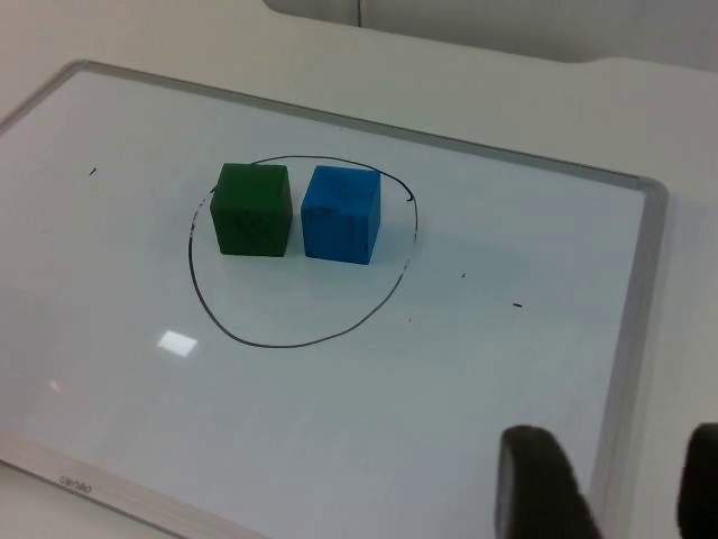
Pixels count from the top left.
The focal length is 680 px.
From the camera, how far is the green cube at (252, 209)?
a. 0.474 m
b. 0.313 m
a
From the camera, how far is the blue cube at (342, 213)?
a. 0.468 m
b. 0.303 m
a
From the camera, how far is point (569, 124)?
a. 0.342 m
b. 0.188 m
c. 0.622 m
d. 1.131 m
c
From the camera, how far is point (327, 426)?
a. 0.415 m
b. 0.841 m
a
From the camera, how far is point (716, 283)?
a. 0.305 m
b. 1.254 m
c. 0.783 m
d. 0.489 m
d
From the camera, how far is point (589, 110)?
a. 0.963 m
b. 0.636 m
b
